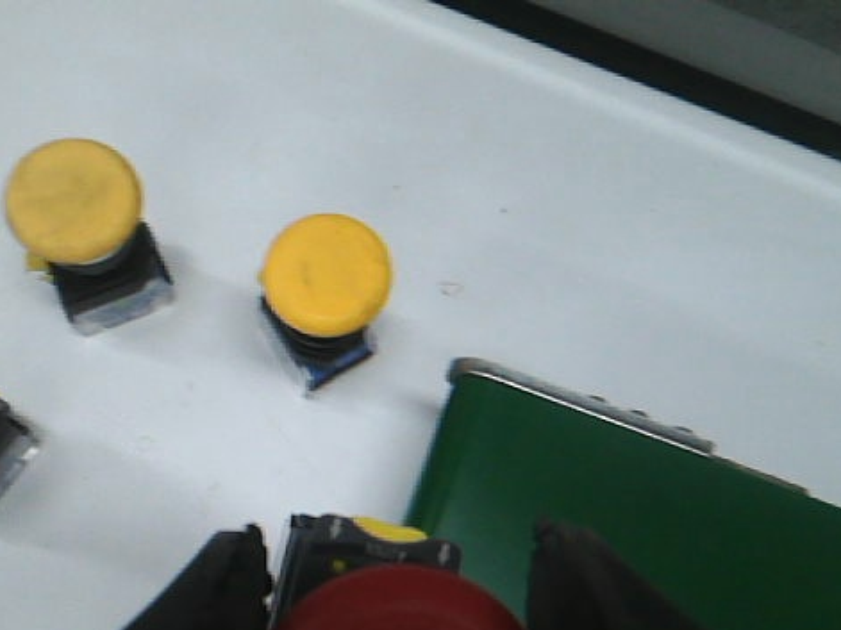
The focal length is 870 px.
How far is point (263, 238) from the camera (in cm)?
33.2
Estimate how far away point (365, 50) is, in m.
0.357
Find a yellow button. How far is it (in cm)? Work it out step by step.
Pixel: (74, 200)
Edge pixels: (6, 201), (140, 201)
Size in pixels = 140 - 6 = 134 px
Actual size: about 3.6 cm
Distance = focal length * actual size / size in pixels = 870 * 3.6 / 134 = 23.4 cm
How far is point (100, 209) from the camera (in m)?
0.250
